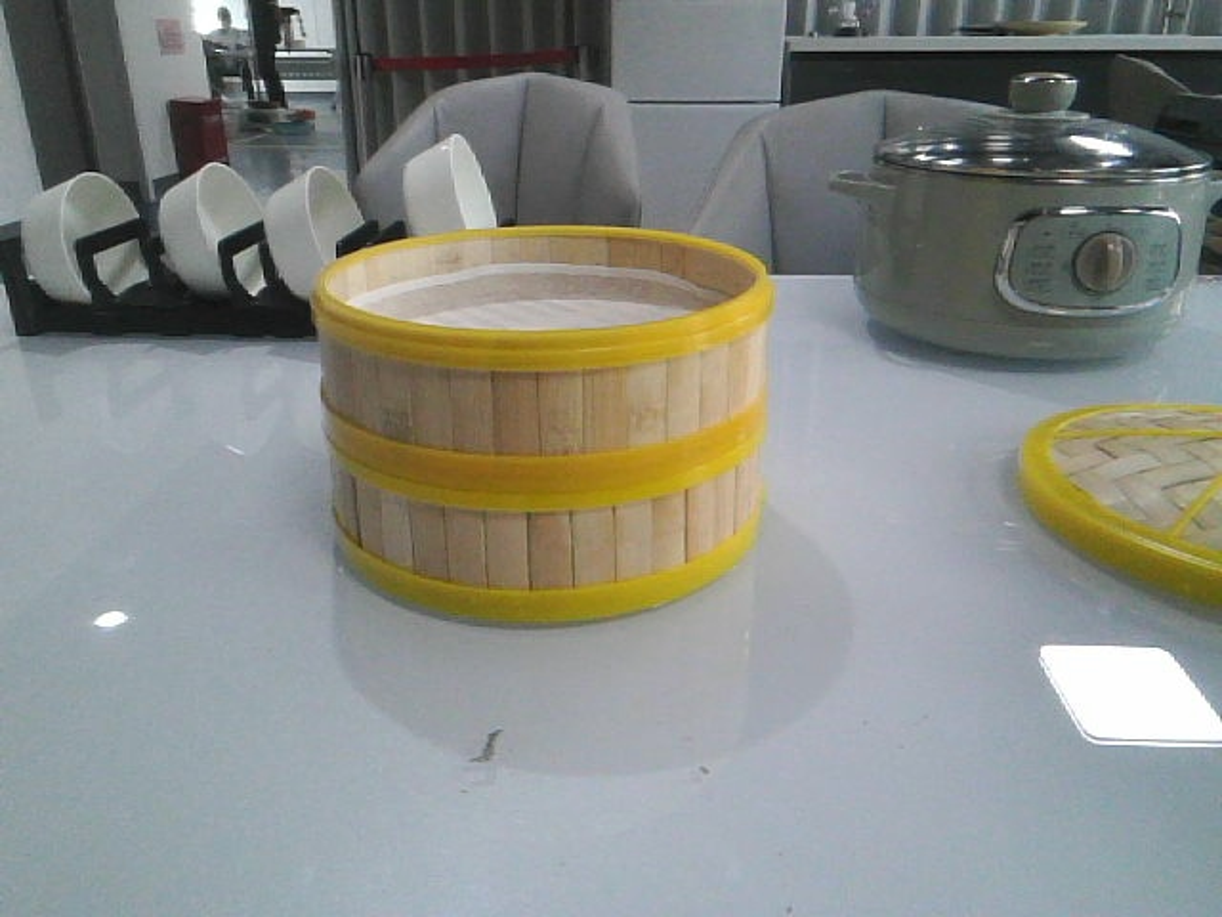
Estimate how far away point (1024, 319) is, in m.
0.66
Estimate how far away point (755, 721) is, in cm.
35.1
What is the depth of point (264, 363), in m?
0.73
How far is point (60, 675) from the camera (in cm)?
37.6
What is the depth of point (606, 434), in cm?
37.5
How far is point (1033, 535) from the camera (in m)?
0.47
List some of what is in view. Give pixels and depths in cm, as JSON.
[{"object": "woven bamboo steamer lid", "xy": [1138, 488], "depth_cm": 45.7}, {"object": "black bowl rack", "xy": [125, 293], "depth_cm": 84.5}, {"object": "grey-green electric cooking pot", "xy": [974, 268], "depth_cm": 65.9}, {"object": "glass pot lid", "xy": [1041, 132], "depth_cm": 69.9}]
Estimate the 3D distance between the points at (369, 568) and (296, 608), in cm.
3.7
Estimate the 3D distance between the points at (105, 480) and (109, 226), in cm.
40.4
